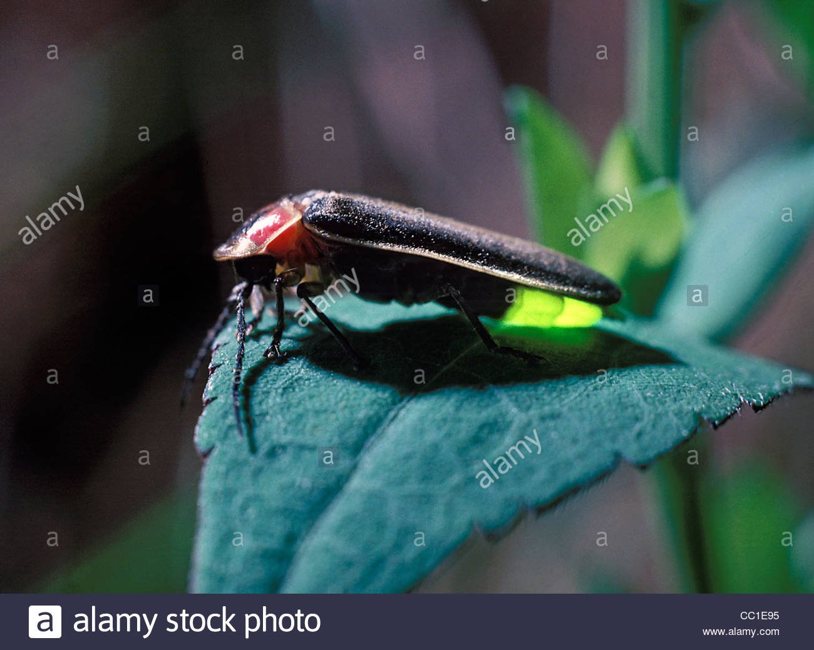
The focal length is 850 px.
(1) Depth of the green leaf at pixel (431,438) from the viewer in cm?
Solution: 2.5 cm
